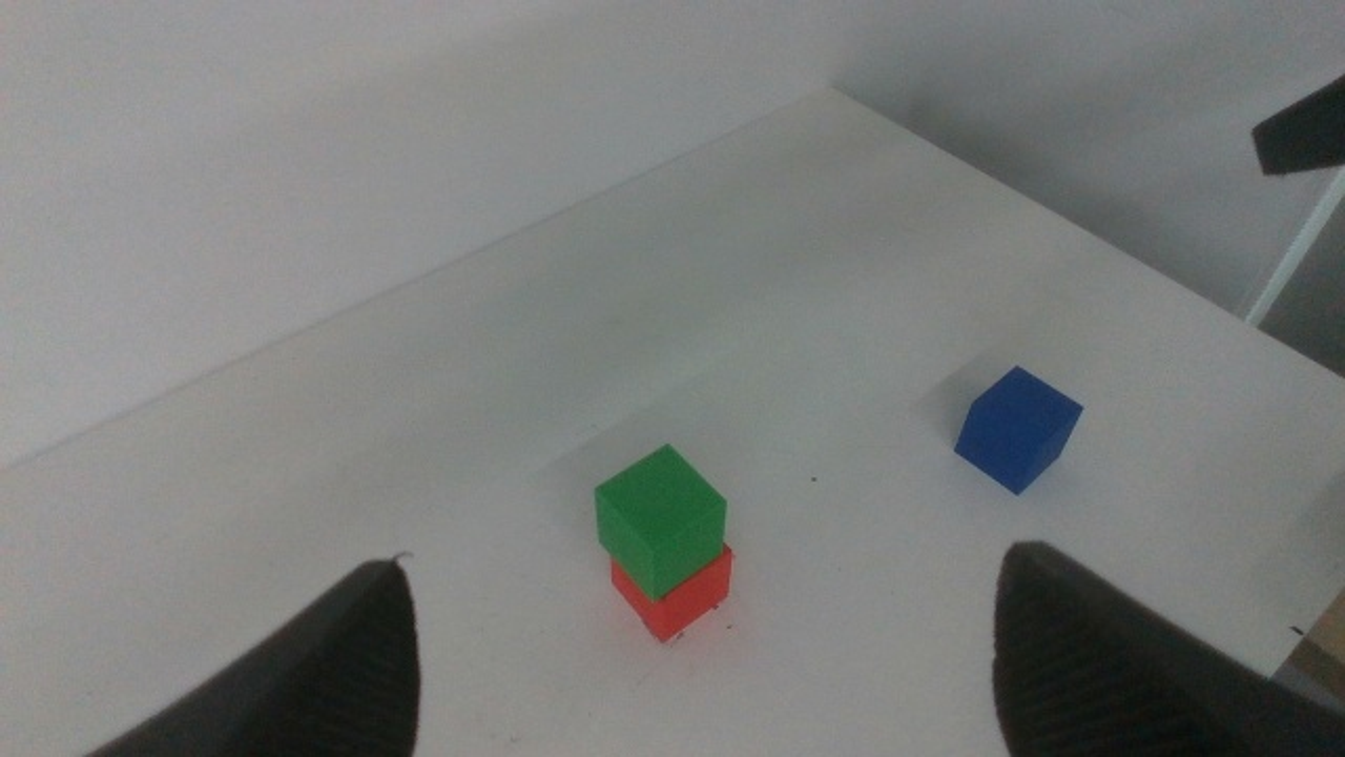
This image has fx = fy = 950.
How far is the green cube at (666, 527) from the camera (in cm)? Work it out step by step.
True size ~ 6.6 cm
Edges: (625, 469), (696, 568)
Size in the image = sqrt((696 - 625)**2 + (568 - 469)**2) = 122 px
Distance from the camera = focal length * true size / size in the image = 950 * 6.6 / 122 = 51.4 cm
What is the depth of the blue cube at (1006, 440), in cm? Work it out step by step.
True size ~ 7.0 cm
Edges: (985, 472), (1046, 385)
Size in the image = sqrt((1046 - 985)**2 + (472 - 385)**2) = 106 px
Distance from the camera = focal length * true size / size in the image = 950 * 7.0 / 106 = 62.7 cm
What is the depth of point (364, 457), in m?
0.651
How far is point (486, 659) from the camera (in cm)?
54.7
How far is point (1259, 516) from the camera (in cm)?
61.6
